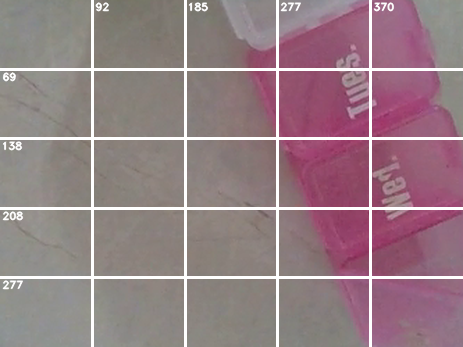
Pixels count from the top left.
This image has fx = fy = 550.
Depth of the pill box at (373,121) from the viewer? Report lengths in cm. 13.0 centimetres
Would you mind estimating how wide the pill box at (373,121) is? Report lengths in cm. 4.1 centimetres
